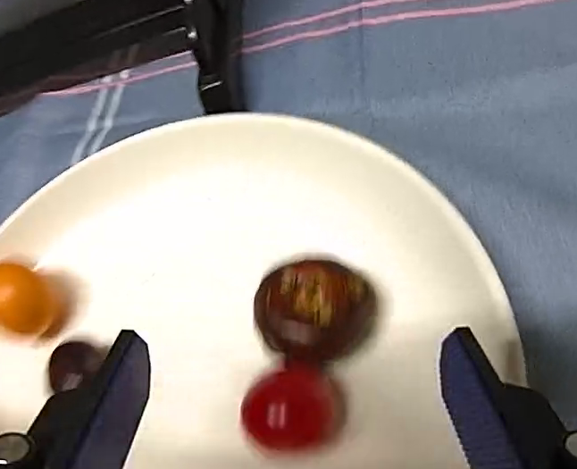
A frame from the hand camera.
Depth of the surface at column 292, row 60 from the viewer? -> Around 0.284 m.
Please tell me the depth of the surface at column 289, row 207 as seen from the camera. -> Somewhere near 0.223 m.
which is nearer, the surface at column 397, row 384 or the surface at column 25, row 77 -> The surface at column 397, row 384 sits closer.
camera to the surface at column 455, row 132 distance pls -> Close to 0.224 m.
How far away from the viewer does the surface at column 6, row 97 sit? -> Looks like 0.382 m.
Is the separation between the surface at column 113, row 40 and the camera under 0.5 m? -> Yes.
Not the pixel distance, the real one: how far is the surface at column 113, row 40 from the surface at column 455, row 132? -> Around 0.216 m.
